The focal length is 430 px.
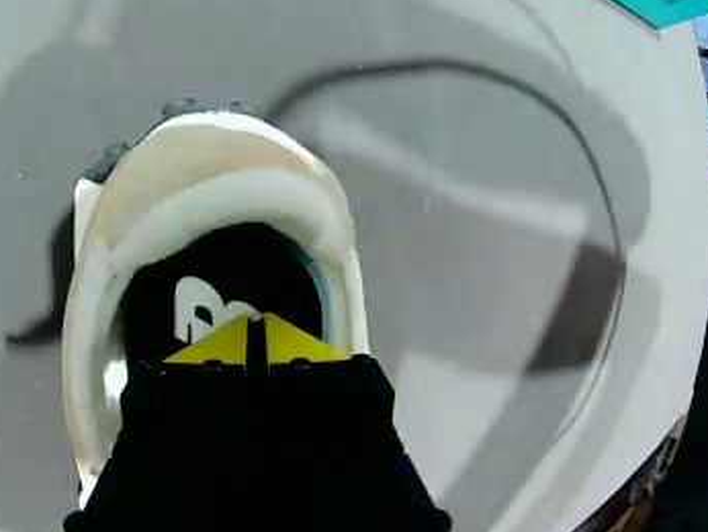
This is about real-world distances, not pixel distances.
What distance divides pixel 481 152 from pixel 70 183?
22.2 centimetres

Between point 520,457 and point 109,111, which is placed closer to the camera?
point 109,111

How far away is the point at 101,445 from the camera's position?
94 millimetres

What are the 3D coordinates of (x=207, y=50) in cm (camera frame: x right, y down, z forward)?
(-6.3, -9.5, 16.6)

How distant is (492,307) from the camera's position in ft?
0.883

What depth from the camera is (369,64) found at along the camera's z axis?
0.676ft

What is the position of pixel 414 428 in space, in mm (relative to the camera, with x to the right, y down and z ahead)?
(40, 100, 252)

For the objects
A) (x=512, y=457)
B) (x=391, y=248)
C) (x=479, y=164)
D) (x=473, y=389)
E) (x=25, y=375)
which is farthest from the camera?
(x=512, y=457)

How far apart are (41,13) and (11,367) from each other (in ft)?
0.526

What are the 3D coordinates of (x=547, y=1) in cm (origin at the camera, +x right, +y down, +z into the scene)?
(17.0, -19.5, 27.9)

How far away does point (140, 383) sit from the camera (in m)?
0.073

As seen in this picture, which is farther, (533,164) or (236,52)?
(533,164)

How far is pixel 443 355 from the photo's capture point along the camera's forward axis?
0.254 m

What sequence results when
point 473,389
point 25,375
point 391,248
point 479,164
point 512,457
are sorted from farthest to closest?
1. point 512,457
2. point 473,389
3. point 479,164
4. point 391,248
5. point 25,375

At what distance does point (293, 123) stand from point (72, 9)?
116 millimetres

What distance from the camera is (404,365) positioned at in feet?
0.788

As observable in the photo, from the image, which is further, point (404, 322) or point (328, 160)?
point (404, 322)

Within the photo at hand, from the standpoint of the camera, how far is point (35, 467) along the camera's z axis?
15.3cm

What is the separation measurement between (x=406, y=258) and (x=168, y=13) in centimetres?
16.9

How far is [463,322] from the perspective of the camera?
10.15 inches

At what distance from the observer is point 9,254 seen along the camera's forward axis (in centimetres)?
13.8

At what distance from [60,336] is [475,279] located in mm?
222

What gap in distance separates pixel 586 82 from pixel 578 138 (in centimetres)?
5.4
